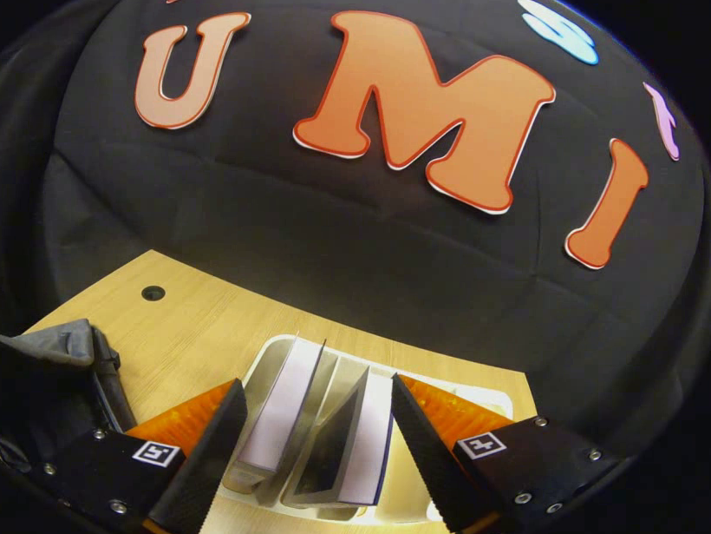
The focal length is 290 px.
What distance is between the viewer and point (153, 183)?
454mm

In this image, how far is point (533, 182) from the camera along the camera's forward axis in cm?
35.0

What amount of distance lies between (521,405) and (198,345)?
715mm

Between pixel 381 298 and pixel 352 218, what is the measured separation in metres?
0.193

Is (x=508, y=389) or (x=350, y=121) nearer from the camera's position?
(x=350, y=121)

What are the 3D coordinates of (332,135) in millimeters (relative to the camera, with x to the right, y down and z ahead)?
(-27, -218, 366)

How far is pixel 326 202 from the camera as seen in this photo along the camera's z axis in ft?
1.437

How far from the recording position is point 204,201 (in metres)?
0.469

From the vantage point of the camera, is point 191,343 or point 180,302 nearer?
point 191,343

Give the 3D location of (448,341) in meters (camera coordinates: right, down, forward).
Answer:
(0.216, 0.188, 0.585)

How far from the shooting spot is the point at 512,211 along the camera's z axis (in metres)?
0.386

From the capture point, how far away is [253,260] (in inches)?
21.39

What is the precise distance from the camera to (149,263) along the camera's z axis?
1.792ft

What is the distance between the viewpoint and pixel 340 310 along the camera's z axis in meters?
0.582

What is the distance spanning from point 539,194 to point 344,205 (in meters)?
0.326

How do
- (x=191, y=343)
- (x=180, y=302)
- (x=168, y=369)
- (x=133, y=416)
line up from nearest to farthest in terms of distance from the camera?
(x=133, y=416) < (x=168, y=369) < (x=191, y=343) < (x=180, y=302)

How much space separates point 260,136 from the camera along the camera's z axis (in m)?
0.380

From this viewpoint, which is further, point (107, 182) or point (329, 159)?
point (107, 182)

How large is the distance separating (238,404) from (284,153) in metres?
0.400

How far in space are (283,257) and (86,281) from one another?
567 mm

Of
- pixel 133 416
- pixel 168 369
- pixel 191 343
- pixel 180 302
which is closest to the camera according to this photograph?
pixel 133 416

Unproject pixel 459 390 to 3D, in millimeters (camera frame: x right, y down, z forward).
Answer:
(134, 167, 292)

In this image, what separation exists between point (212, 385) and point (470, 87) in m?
0.630
